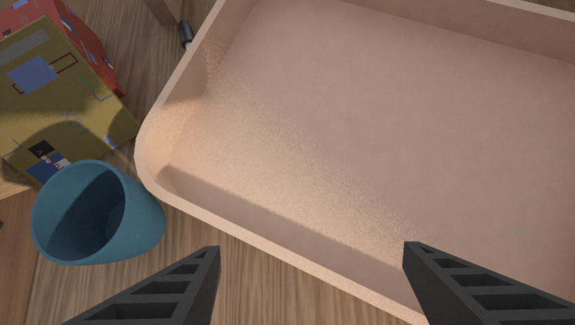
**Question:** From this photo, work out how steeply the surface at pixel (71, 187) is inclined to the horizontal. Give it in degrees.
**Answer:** 86

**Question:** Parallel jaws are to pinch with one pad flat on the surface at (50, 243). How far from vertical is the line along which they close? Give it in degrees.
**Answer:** 88

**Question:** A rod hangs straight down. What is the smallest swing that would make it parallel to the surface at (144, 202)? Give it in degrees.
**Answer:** 5

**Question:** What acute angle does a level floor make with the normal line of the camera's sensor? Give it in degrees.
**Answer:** 70

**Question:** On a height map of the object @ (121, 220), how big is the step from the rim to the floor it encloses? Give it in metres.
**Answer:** 0.05

